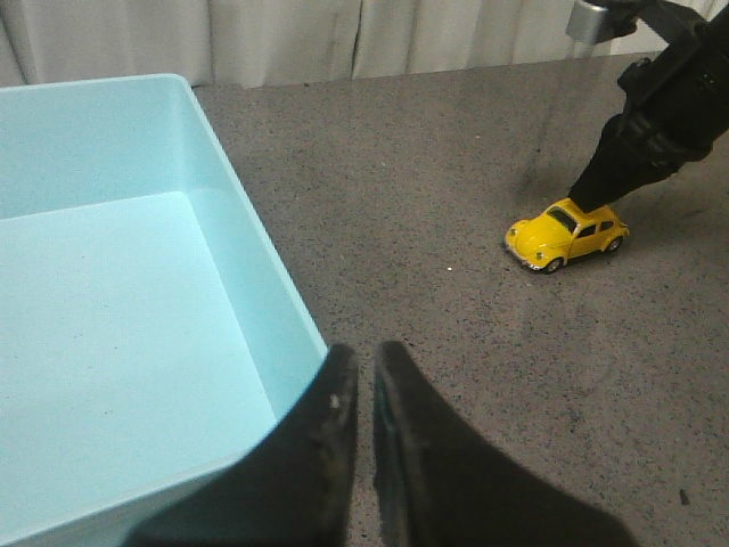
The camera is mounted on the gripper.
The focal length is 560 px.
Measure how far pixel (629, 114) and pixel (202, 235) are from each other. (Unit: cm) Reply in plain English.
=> It comes to 31.6cm.
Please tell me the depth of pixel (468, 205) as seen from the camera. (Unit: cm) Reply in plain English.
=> It's about 51.8cm away.
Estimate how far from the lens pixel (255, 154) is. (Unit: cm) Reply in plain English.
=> It's 54.7cm away.
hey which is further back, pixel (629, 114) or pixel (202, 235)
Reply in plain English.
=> Looks like pixel (202, 235).
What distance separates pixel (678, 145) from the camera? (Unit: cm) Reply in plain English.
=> 36.0cm.
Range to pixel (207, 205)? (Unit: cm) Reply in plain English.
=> Around 39.9cm.
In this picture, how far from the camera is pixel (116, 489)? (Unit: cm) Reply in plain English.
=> I'd estimate 29.0cm.
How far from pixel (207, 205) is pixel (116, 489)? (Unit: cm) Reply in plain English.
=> Straight line: 18.9cm.
